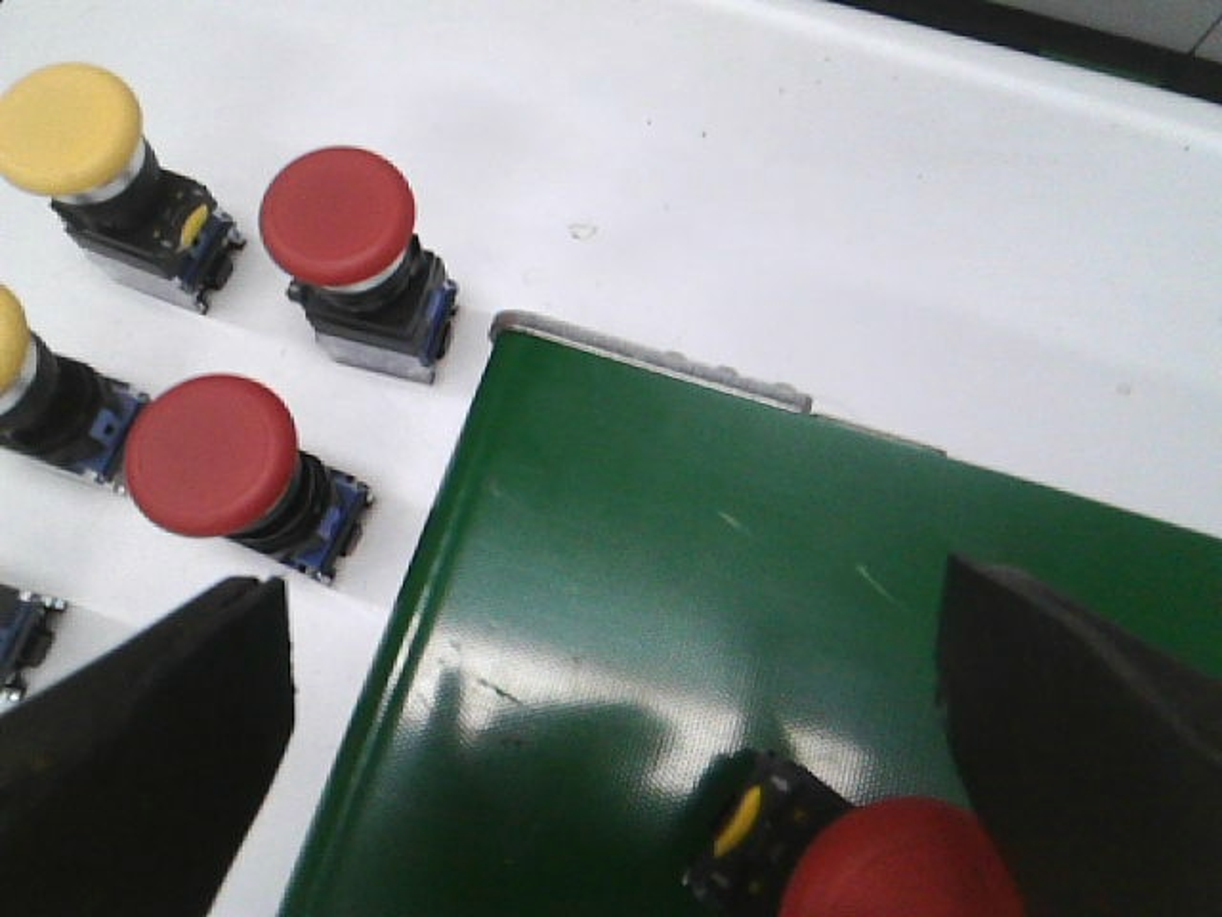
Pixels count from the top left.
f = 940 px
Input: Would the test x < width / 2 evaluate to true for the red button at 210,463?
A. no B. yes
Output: B. yes
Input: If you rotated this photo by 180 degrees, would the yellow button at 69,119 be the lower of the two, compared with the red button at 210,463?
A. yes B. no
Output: A. yes
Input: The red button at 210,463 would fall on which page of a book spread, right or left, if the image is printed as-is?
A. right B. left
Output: B. left
